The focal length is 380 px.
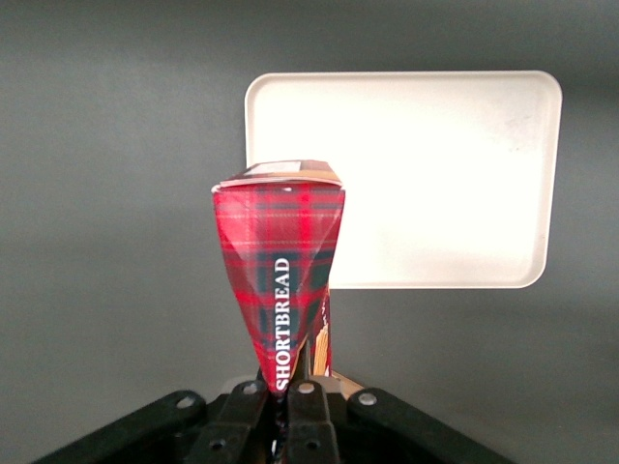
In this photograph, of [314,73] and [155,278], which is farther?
[155,278]

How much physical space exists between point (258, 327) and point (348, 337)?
16.05 inches

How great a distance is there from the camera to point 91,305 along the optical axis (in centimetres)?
51.0

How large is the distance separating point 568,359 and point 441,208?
273mm

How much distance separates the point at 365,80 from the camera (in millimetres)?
449

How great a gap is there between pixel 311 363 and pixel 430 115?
1.243 feet

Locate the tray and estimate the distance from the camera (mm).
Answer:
(435,164), 463 mm

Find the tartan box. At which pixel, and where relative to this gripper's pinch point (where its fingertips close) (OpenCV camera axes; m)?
[281, 272], offset (0.003, -0.042, -0.047)

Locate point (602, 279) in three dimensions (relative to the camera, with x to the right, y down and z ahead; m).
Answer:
(0.375, 0.056, 0.483)

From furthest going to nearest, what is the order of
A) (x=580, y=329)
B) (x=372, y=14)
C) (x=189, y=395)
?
(x=580, y=329), (x=372, y=14), (x=189, y=395)

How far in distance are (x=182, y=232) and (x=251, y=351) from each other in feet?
0.613

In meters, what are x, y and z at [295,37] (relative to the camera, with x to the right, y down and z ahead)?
(-0.020, -0.239, 0.447)

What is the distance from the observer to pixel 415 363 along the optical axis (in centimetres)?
51.0

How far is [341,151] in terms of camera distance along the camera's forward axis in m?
0.464

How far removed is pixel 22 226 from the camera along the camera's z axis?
494mm

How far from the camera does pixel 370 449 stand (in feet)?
0.350

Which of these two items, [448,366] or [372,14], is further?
[448,366]

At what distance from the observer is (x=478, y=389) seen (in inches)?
20.21

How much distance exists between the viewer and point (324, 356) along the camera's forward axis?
7.75 inches
